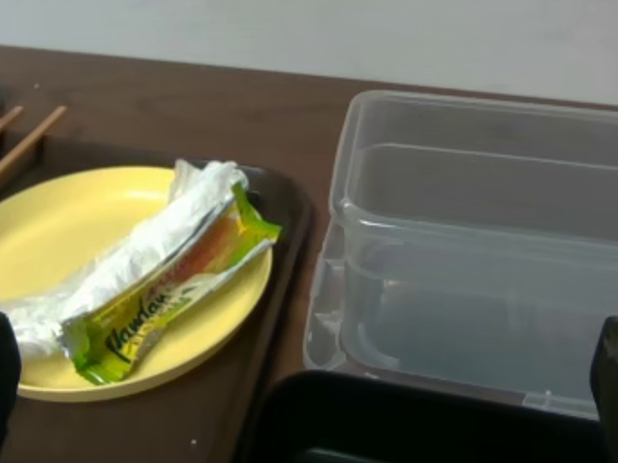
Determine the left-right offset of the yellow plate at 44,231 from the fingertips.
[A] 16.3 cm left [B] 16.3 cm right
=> A
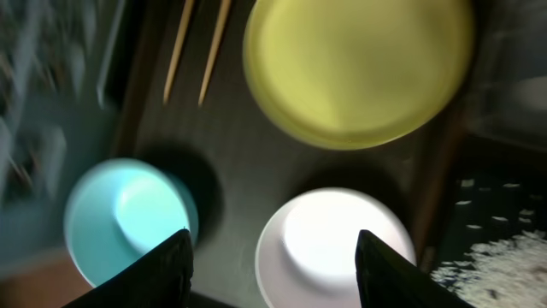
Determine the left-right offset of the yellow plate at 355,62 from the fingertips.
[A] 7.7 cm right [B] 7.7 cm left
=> A
